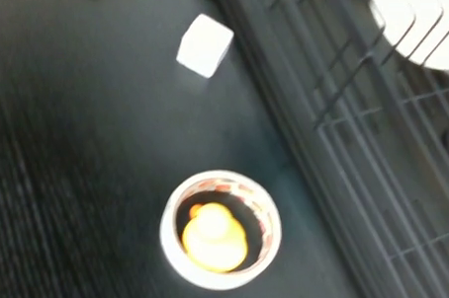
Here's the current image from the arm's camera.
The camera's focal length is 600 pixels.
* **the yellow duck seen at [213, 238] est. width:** 5.1 centimetres.
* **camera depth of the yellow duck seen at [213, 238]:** 44.6 centimetres.
